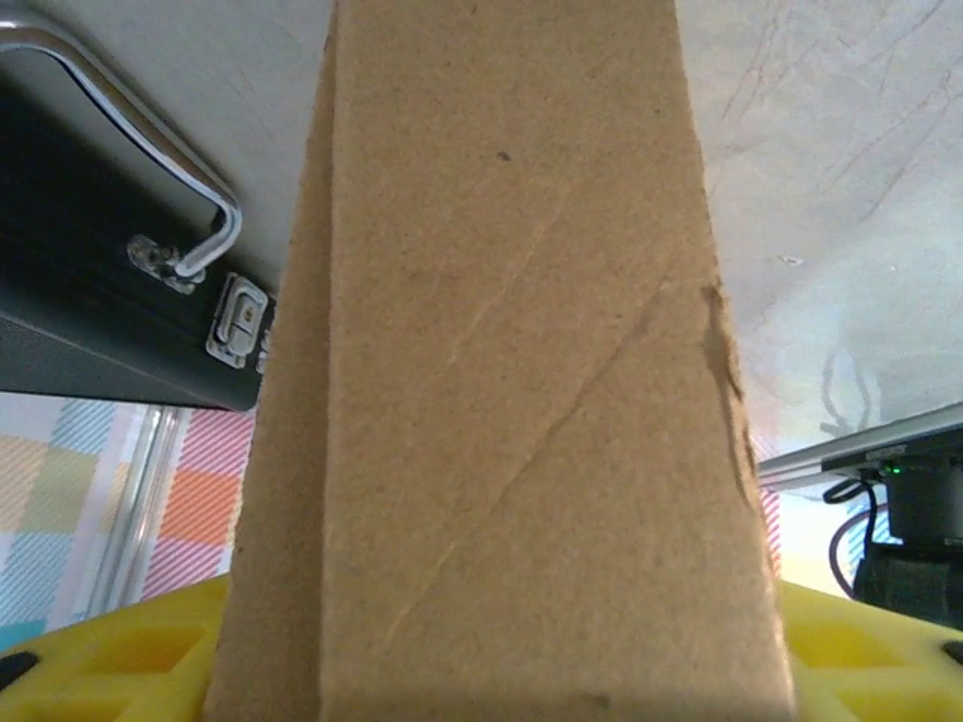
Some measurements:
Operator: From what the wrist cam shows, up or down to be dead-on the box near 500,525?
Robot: Up.
